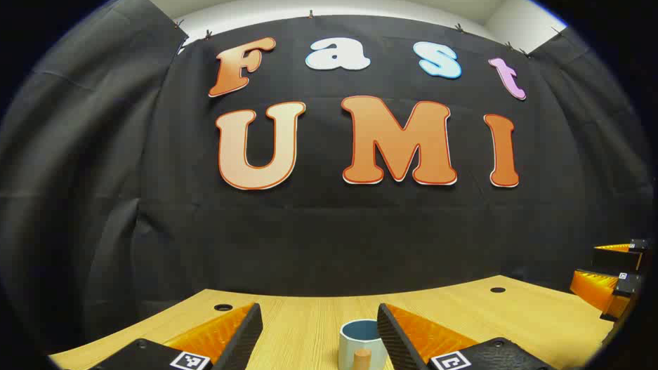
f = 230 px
From where the picture was taken, point (465, 249) is about 68.4cm away.
The real-world distance between point (305, 158) and point (390, 76) is approximately 52.0cm.
The straight-line distance between point (404, 92) and point (434, 221) is 55.9cm.
From where the picture was taken, point (434, 221) is about 69.6cm away.
The distance between the lens and point (176, 168) is 71.4cm.
Point (156, 150) has a depth from the camera of 71.6cm.
The distance between the camera and point (390, 76) comes out to 79.1cm.
The distance between the camera and point (305, 158) comes out to 72.6cm.
